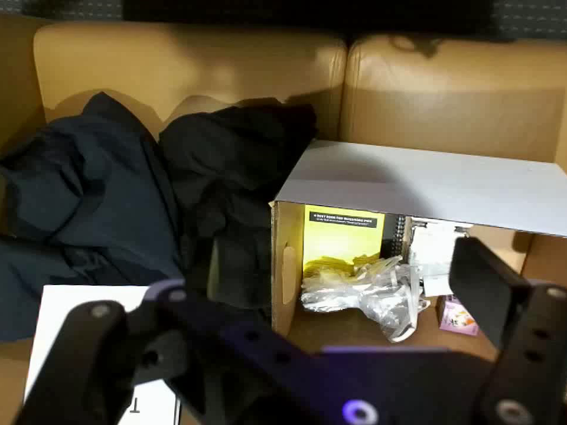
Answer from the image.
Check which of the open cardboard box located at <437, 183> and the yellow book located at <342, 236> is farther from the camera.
the yellow book
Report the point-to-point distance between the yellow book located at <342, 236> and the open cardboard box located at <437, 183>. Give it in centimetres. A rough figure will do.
22 centimeters
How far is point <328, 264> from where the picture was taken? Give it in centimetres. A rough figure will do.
84 centimeters
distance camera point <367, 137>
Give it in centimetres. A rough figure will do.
77 centimeters
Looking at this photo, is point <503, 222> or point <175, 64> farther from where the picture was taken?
point <175, 64>
